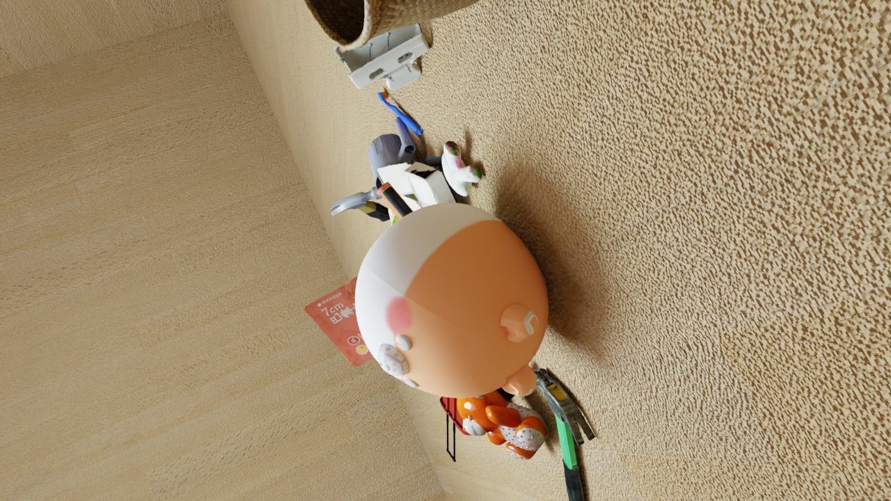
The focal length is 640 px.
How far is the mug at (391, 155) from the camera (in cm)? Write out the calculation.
Edges: (398, 117), (377, 188)
Real size across the view ≈ 13.9 cm
Size in pixels = √((398 − 377)² + (188 − 117)²) = 74 px
Distance from the camera = focal length × real size / size in pixels = 640 × 13.9 / 74 = 120.2 cm
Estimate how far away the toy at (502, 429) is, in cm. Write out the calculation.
Edges: (457, 399), (543, 442)
Real size across the view ≈ 17.2 cm
Size in pixels = √((543 − 457)² + (442 − 399)²) = 96 px
Distance from the camera = focal length × real size / size in pixels = 640 × 17.2 / 96 = 114.7 cm
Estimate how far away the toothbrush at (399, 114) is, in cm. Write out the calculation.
Edges: (378, 92), (422, 134)
Real size across the view ≈ 11.3 cm
Size in pixels = √((422 − 378)² + (134 − 92)²) = 61 px
Distance from the camera = focal length × real size / size in pixels = 640 × 11.3 / 61 = 118.6 cm
